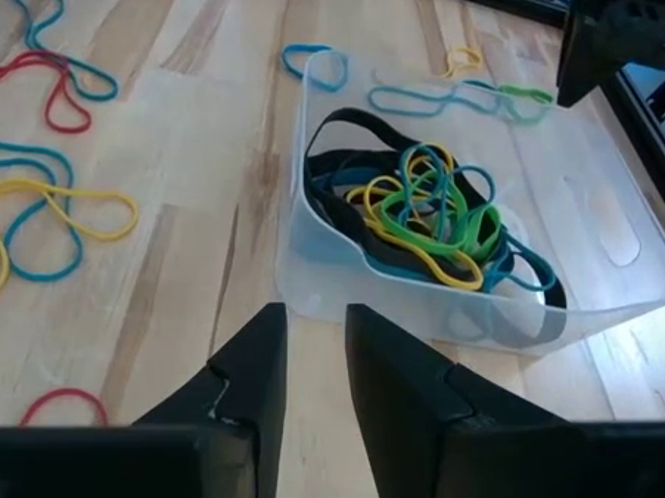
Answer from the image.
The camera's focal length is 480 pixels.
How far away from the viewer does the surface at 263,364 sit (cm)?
About 7.3cm
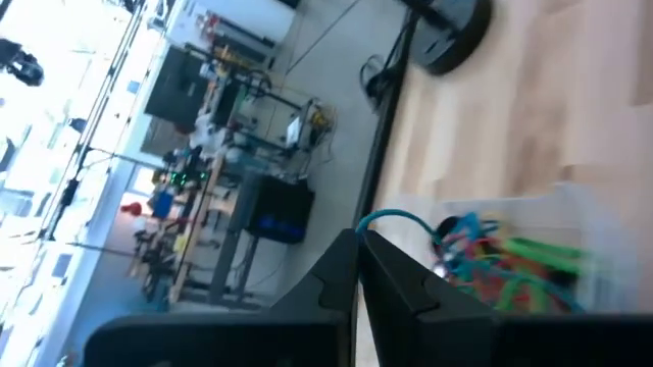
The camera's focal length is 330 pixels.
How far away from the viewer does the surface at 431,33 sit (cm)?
About 47.7cm
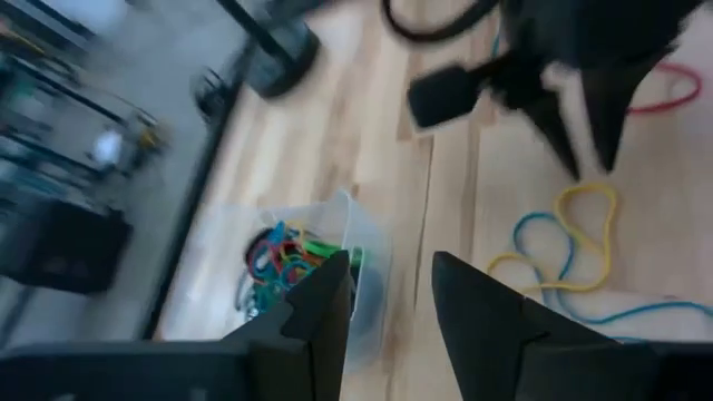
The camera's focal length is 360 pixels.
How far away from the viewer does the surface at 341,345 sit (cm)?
About 8.4cm
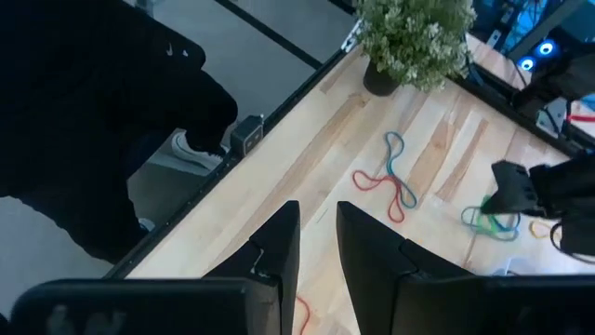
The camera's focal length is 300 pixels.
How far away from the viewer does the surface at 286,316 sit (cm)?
About 6.8cm
